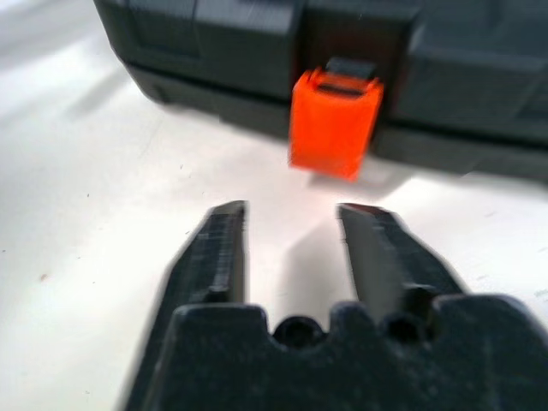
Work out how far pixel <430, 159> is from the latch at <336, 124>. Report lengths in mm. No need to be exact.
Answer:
48 mm
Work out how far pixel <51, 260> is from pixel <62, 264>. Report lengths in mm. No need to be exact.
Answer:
4 mm
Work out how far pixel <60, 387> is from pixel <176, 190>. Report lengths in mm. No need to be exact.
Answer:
84 mm
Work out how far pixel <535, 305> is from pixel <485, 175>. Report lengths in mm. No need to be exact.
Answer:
53 mm
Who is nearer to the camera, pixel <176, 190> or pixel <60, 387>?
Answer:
pixel <60, 387>
